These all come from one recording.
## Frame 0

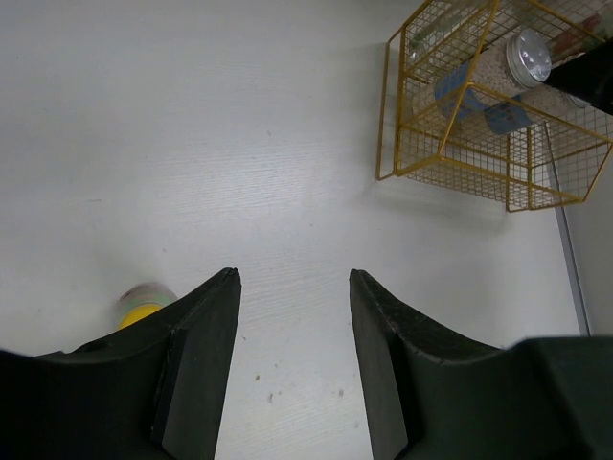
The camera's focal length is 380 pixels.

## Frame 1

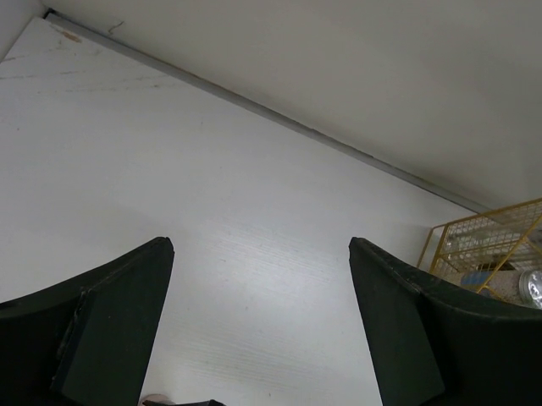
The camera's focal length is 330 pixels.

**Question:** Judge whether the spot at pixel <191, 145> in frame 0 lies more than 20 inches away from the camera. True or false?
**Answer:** false

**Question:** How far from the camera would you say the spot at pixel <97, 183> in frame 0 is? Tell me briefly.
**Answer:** Approximately 14.7 inches.

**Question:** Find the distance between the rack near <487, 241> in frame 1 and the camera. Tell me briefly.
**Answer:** Approximately 22.5 inches.

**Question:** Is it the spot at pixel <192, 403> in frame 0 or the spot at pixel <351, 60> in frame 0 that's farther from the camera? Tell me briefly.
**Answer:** The spot at pixel <351, 60> in frame 0, I'd say.

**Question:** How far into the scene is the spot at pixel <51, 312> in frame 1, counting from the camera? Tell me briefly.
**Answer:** It's roughly 2.7 inches from the lens.

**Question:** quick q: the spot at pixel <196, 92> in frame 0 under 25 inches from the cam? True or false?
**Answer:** true

